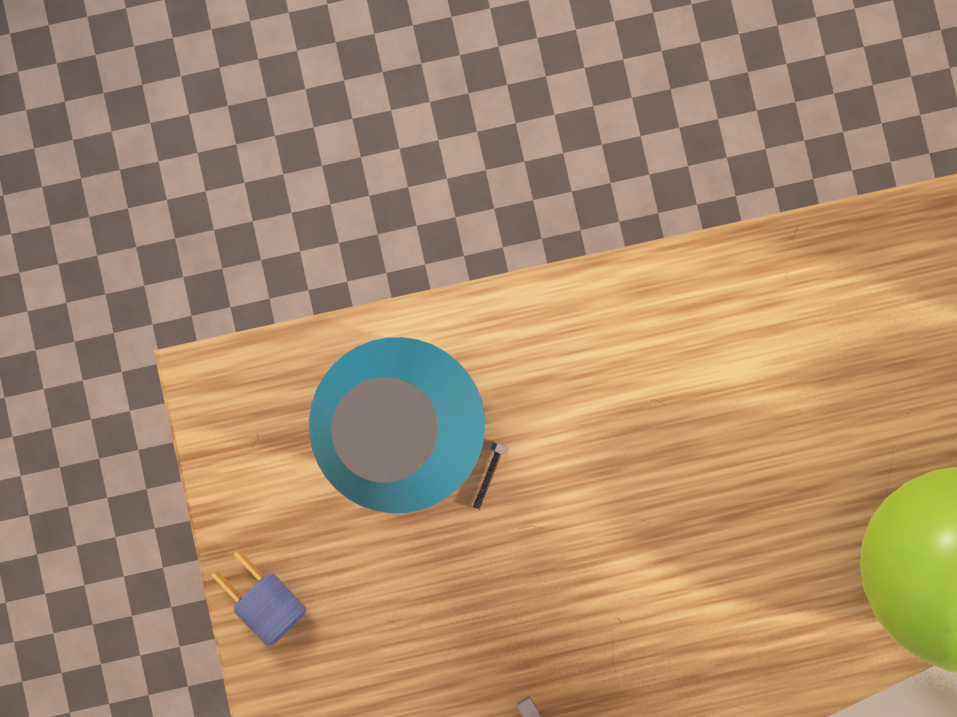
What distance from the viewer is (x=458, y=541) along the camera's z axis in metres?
0.470

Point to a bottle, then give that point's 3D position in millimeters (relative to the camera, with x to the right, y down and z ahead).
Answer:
[396, 425], at (-23, 19, 314)

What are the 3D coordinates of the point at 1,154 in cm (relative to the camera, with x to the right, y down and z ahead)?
(-58.8, -25.2, 136.1)

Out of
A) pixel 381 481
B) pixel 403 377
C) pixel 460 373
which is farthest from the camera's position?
pixel 460 373

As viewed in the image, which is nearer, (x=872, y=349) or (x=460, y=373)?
(x=460, y=373)

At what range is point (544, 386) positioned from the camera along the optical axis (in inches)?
18.59

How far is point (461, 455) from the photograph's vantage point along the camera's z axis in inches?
13.81

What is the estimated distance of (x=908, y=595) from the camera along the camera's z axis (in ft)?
1.345

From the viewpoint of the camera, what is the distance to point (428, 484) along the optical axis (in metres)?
0.347

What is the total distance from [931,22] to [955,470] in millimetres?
1106

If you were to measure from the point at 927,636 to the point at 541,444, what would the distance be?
166mm

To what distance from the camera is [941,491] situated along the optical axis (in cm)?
41.7

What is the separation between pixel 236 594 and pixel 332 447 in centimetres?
14.6

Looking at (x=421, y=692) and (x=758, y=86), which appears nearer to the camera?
(x=421, y=692)

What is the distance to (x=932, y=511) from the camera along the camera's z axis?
1.353 feet

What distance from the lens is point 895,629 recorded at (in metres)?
0.424

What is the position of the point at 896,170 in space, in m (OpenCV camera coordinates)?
(0.514, -0.231, 1.358)

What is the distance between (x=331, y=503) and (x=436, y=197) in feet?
3.034
